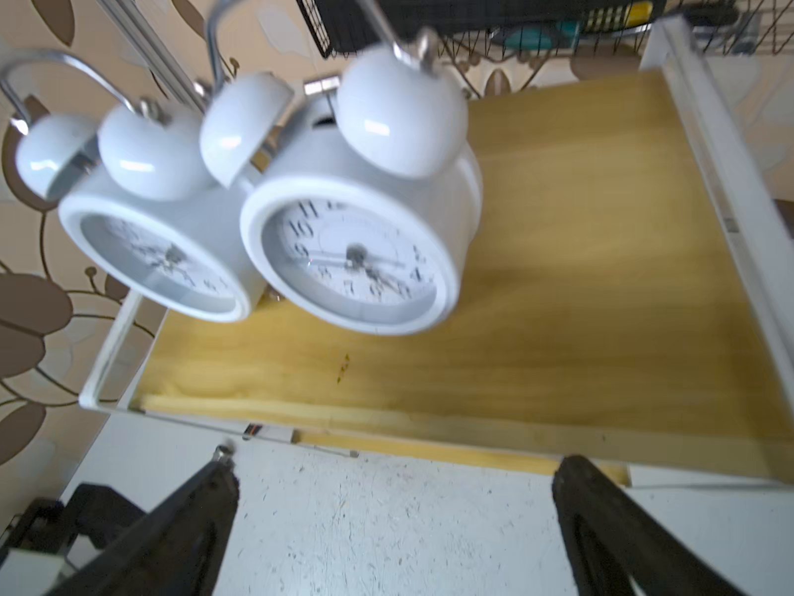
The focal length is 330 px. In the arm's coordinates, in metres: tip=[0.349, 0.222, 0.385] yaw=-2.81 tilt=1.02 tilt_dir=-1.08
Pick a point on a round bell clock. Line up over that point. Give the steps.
Round bell clock: pixel (356, 239)
Where the gripper would land: (471, 501)
Gap right in the picture: about -0.008 m
Gap up in the picture: about 0.072 m
Picture right, in the arm's axes = (cos(yaw), sin(yaw)) = (cos(-2.81), sin(-2.81)) = (-0.946, -0.326)
Picture up, in the arm's axes = (-sin(yaw), cos(yaw)) = (0.326, -0.946)
Move = gap right * picture right + gap up * picture up = -0.008 * (-0.946, -0.326) + 0.072 * (0.326, -0.946) = (0.031, -0.066) m
New position = tip + move = (0.349, 0.222) + (0.031, -0.066) = (0.380, 0.156) m
Distance to move = sqrt(0.031^2 + (-0.066)^2) = 0.073 m
Lined up before the move (within 0.02 m)? 0.073 >= 0.02, so no
